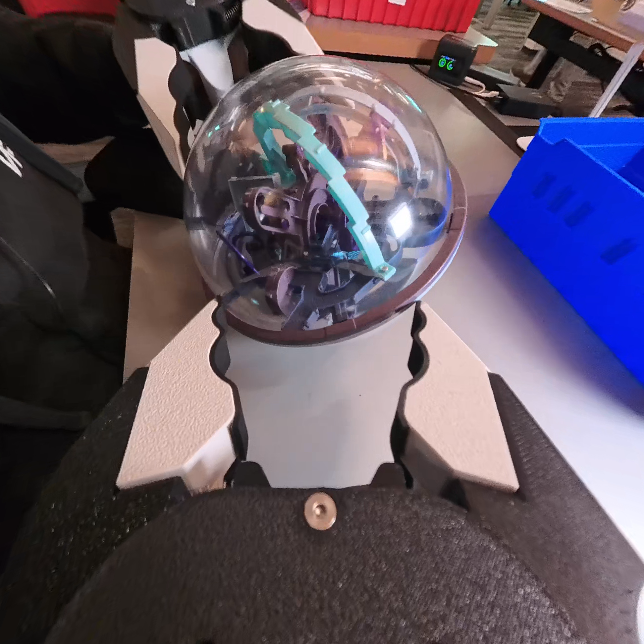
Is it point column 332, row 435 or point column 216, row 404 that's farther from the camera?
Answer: Point column 332, row 435
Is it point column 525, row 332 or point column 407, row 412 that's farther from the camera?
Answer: Point column 525, row 332
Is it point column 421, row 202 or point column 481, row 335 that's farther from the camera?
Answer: Point column 481, row 335
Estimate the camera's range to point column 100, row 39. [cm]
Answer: About 23.6 cm
